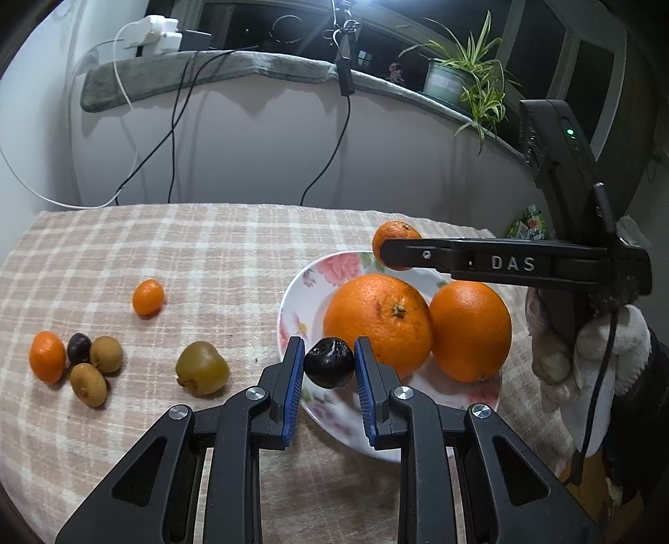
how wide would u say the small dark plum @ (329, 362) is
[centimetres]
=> 2.3 cm
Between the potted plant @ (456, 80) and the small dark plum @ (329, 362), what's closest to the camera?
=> the small dark plum
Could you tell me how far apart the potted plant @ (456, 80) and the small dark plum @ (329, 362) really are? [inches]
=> 24.1 in
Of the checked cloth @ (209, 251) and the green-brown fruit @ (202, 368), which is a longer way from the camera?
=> the checked cloth
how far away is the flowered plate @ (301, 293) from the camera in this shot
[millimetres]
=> 181 mm
